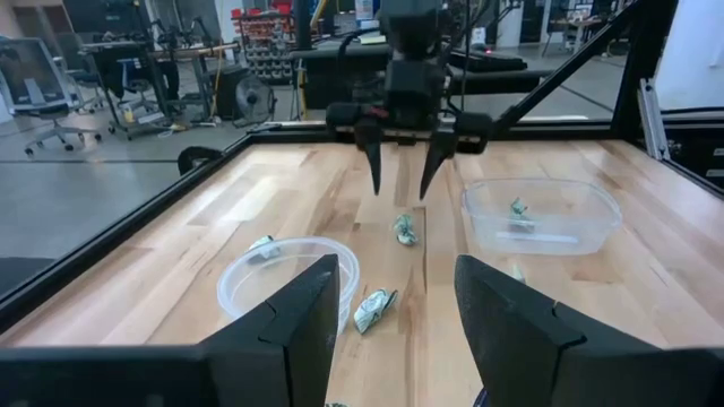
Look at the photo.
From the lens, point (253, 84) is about 3.35 m away.
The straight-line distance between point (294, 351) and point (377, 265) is 0.30 m.
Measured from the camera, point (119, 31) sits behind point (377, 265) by 2.82 m.
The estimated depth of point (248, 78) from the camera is 3.32 m.
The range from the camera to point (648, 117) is 0.59 m.
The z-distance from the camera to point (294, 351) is 0.06 m.
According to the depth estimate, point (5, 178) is 2.61 m from the camera.
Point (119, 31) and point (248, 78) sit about 1.17 m from each other.
